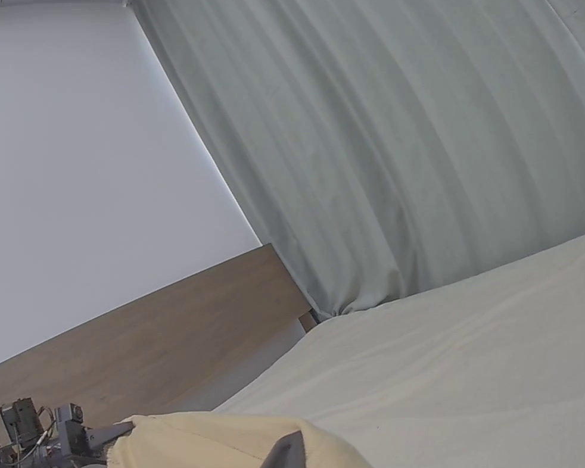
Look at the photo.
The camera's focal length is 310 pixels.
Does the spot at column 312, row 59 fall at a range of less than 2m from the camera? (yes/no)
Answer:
yes
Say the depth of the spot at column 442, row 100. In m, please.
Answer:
About 0.886m.
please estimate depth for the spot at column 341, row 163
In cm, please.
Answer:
Depth: 118.6cm.
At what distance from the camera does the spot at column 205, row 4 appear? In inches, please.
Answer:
Roughly 54.8in.
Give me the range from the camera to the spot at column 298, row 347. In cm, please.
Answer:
Its depth is about 122.3cm.
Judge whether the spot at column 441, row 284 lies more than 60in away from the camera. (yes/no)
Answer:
no
